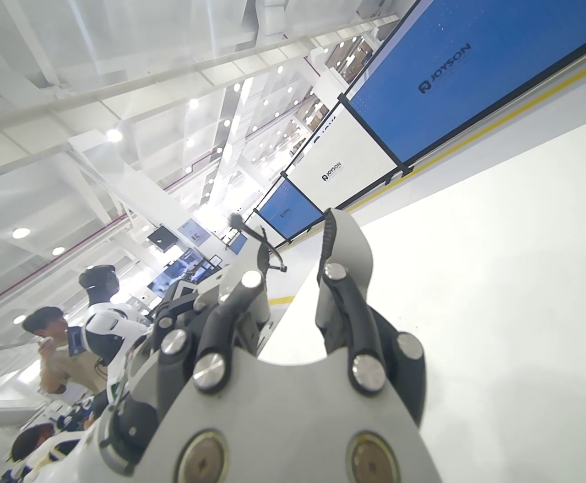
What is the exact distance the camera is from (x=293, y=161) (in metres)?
2.912

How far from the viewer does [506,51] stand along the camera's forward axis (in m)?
1.418

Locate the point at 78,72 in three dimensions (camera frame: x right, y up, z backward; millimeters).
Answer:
(-4877, 3567, -4478)

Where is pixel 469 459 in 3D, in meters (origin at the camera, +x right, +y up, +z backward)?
(0.128, -0.168, -0.151)

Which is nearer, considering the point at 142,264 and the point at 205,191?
the point at 142,264

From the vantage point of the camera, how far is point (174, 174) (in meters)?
7.572

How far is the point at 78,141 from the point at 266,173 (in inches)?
205.30

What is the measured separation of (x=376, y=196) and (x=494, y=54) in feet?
4.413

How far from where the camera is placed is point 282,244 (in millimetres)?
4060

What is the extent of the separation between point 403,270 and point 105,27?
24.219 feet

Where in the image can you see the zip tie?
(257,239)

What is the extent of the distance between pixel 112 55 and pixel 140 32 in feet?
2.883

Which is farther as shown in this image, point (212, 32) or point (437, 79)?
point (212, 32)

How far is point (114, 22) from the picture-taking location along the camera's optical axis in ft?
14.313

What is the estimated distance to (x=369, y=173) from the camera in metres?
2.510

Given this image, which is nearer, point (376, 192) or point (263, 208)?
point (376, 192)

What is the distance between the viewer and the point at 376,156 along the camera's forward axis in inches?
91.89

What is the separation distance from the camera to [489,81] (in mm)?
1557
